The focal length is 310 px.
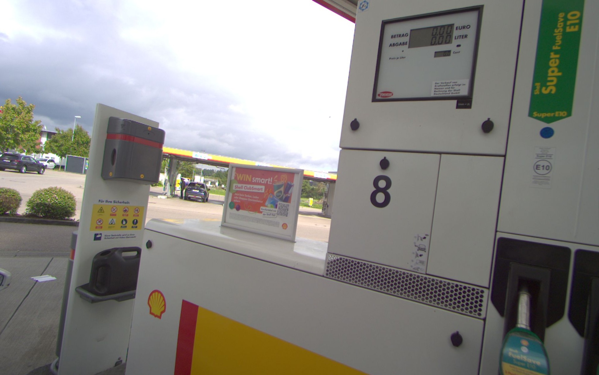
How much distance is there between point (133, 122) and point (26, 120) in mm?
42153

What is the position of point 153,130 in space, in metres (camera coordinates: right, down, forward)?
(-0.96, -0.41, 2.01)

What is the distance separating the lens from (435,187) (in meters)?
24.3

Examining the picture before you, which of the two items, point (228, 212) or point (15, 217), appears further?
point (228, 212)

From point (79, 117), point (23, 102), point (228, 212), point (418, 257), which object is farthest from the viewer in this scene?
point (79, 117)

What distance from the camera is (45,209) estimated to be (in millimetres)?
7867

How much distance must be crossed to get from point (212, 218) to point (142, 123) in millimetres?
13762

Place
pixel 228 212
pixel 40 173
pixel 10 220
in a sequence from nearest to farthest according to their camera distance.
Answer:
1. pixel 10 220
2. pixel 228 212
3. pixel 40 173

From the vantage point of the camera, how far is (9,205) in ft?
25.2

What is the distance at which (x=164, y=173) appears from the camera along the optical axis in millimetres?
2084

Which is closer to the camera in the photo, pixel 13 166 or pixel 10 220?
pixel 10 220

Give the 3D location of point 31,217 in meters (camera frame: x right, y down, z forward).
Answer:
(-6.92, 0.54, 7.91)

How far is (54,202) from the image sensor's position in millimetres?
7941

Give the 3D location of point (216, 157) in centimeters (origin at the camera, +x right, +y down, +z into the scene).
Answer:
(-659, -288, 2388)

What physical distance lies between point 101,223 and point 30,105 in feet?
114

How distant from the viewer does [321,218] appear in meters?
25.4

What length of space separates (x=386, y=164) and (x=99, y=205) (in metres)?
26.0

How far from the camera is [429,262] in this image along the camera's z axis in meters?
10.4

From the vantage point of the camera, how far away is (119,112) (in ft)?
6.70

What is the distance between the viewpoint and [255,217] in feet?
64.0

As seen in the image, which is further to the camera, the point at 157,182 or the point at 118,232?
the point at 118,232

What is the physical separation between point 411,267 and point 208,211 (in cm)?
1318

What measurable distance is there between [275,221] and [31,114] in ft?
109
